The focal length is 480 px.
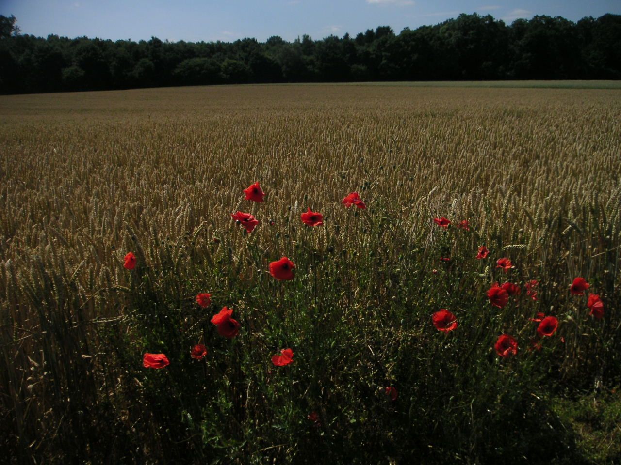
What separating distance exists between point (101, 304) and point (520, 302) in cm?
165

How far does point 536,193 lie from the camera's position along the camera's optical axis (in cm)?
283

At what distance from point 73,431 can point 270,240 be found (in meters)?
1.04

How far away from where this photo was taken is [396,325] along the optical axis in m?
1.75

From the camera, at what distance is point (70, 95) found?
30328 millimetres

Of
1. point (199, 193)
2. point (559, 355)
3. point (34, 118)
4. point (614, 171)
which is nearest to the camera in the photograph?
point (559, 355)

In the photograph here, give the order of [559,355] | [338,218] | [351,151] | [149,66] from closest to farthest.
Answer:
1. [559,355]
2. [338,218]
3. [351,151]
4. [149,66]

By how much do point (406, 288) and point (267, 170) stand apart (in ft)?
7.40

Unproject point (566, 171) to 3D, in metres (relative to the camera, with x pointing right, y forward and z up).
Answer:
(2.03, 3.85, 0.48)

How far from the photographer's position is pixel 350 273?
1.96 meters

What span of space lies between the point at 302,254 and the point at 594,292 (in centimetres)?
127

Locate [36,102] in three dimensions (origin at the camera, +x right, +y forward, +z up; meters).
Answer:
(-12.80, 22.62, 6.07)

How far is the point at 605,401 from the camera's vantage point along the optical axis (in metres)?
1.86

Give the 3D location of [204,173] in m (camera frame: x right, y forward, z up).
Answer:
(-0.92, 4.18, 0.51)

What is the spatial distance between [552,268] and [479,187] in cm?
142

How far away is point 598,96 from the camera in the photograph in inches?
693

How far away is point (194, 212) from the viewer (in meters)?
2.80

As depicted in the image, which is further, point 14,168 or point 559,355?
point 14,168

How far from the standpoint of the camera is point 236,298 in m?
1.70

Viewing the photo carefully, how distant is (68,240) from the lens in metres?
2.24

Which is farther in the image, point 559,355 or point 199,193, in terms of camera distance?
point 199,193

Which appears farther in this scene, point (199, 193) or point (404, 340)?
point (199, 193)

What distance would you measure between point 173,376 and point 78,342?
354mm
